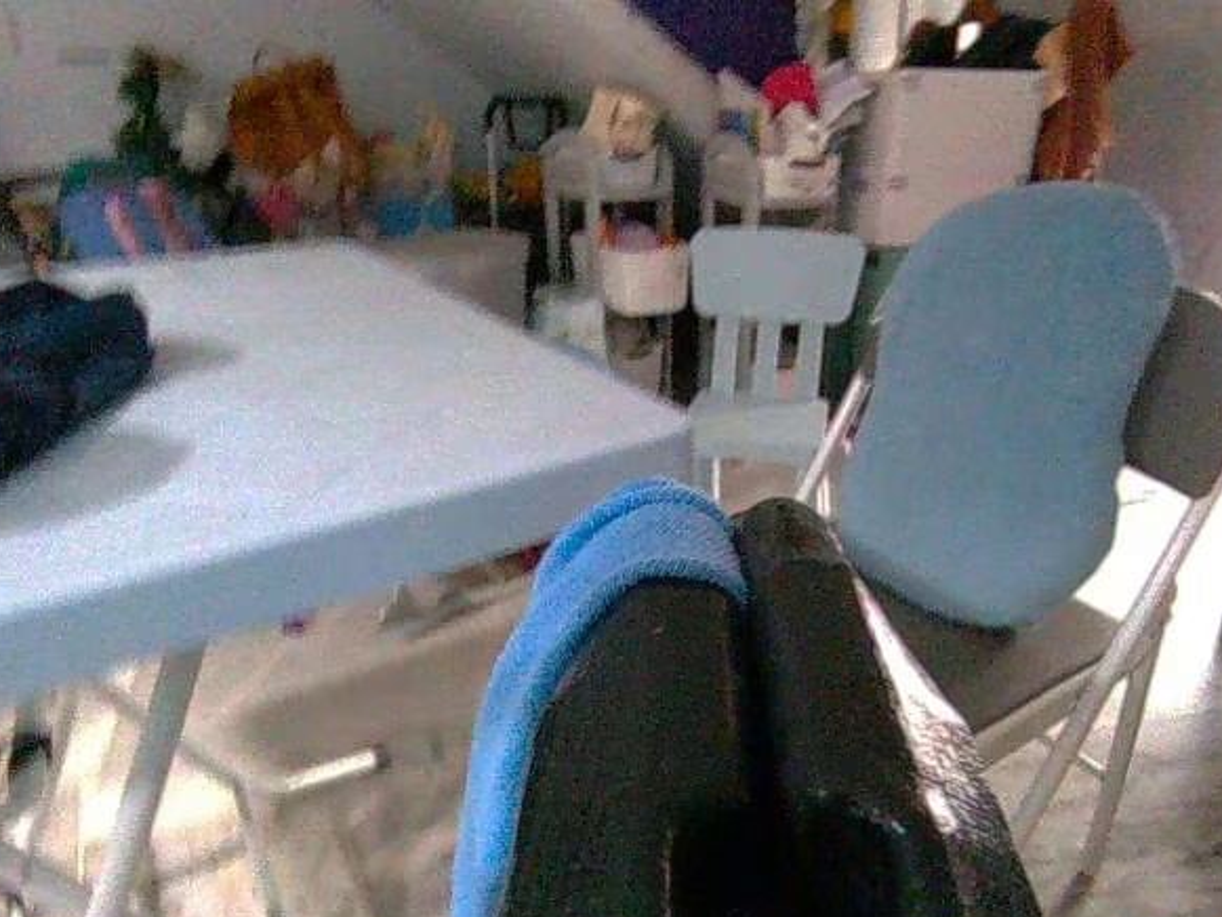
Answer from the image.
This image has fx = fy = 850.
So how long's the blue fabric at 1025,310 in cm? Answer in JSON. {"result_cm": 45.0}
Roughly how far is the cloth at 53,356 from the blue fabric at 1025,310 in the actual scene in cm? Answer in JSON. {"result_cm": 80.6}
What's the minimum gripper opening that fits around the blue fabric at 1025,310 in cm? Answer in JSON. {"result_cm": 25.2}
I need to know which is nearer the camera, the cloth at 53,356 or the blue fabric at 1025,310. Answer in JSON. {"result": "cloth"}
